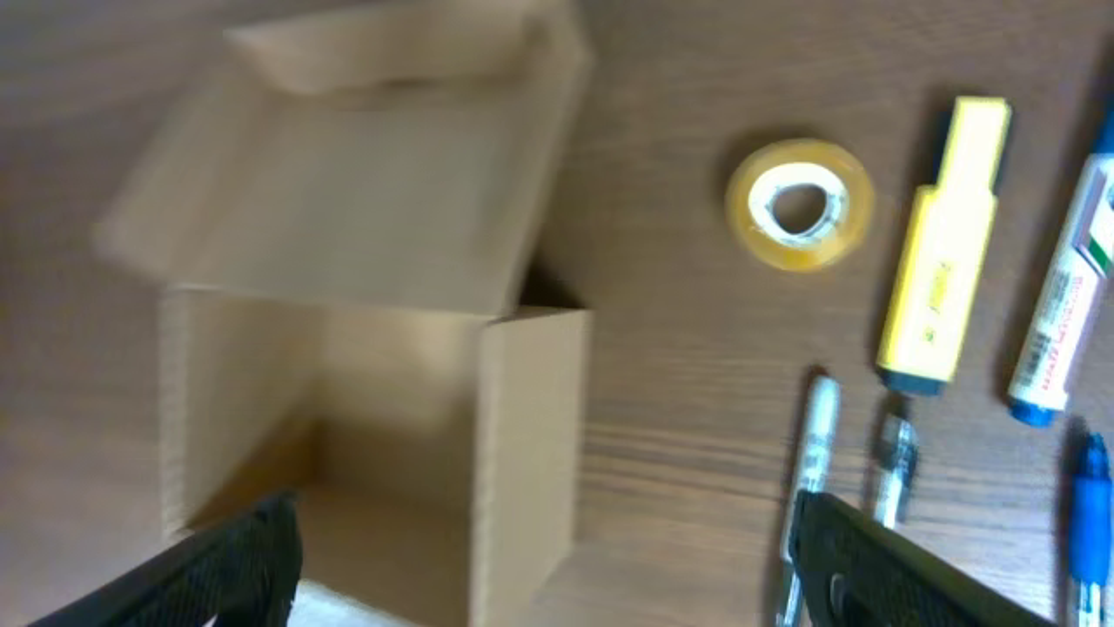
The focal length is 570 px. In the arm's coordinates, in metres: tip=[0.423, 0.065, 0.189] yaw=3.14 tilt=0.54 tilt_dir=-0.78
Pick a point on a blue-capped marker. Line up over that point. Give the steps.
Blue-capped marker: pixel (1085, 495)
Spot straight below the gripper: (712, 361)
Offset right in the image ≈ 0.141 m
Offset up in the image ≈ -0.042 m
Image right, in the arm's axes = (cos(yaw), sin(yaw)) = (cos(3.14), sin(3.14)) = (-1.000, 0.002)
Image up, in the arm's axes = (-sin(yaw), cos(yaw)) = (-0.002, -1.000)
Move = offset right * image right + offset up * image up = 0.141 * (-1.000, 0.002) + (-0.042) * (-0.002, -1.000) = (-0.141, 0.042) m
Goal = tip + move = (0.423, 0.065) + (-0.141, 0.042) = (0.282, 0.107) m
Distance to move = sqrt((-0.141)^2 + 0.042^2) = 0.147 m
Lined up before the move (within 0.02 m)? 0.147 >= 0.02, so no
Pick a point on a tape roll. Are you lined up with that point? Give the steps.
Tape roll: pixel (791, 164)
Spot straight below the gripper: (712, 361)
Offset right in the image ≈ 0.034 m
Offset up in the image ≈ 0.089 m
Image right, in the arm's axes = (cos(yaw), sin(yaw)) = (cos(3.14), sin(3.14)) = (-1.000, 0.002)
Image up, in the arm's axes = (-sin(yaw), cos(yaw)) = (-0.002, -1.000)
Move = offset right * image right + offset up * image up = 0.034 * (-1.000, 0.002) + 0.089 * (-0.002, -1.000) = (-0.034, -0.089) m
Goal = tip + move = (0.423, 0.065) + (-0.034, -0.089) = (0.389, -0.024) m
Distance to move = sqrt((-0.034)^2 + (-0.089)^2) = 0.095 m
Lined up (within 0.02 m)? 0.095 >= 0.02, so no
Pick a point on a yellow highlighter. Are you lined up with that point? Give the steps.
Yellow highlighter: pixel (958, 202)
Spot straight below the gripper: (712, 361)
Offset right in the image ≈ 0.095 m
Offset up in the image ≈ 0.070 m
Image right, in the arm's axes = (cos(yaw), sin(yaw)) = (cos(3.14), sin(3.14)) = (-1.000, 0.002)
Image up, in the arm's axes = (-sin(yaw), cos(yaw)) = (-0.002, -1.000)
Move = offset right * image right + offset up * image up = 0.095 * (-1.000, 0.002) + 0.070 * (-0.002, -1.000) = (-0.095, -0.070) m
Goal = tip + move = (0.423, 0.065) + (-0.095, -0.070) = (0.328, -0.005) m
Distance to move = sqrt((-0.095)^2 + (-0.070)^2) = 0.118 m
Lined up (within 0.02 m)? 0.118 >= 0.02, so no
